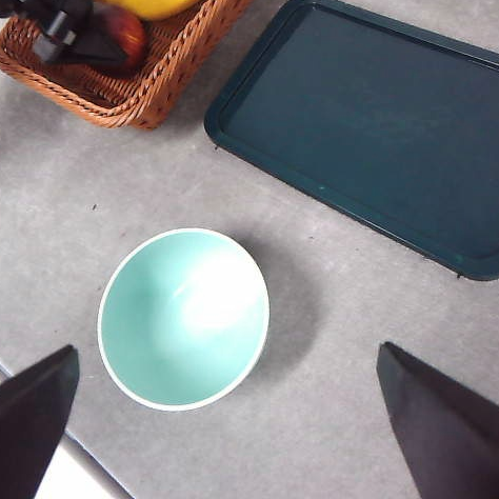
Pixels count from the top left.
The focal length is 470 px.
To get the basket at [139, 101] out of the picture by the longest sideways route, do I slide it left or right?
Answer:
right
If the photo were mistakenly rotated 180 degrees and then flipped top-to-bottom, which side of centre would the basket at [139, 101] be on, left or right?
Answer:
right
